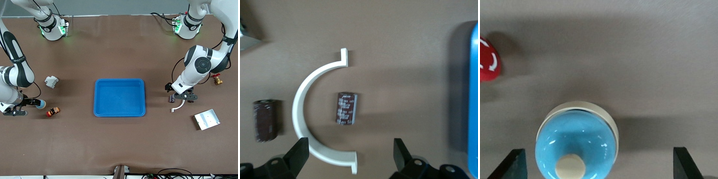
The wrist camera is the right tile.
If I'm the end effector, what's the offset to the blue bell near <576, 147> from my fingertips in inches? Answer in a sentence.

For the tool tip to get to the blue bell near <576, 147>, move it 0.6 in left, 0.1 in up and 0.1 in forward.

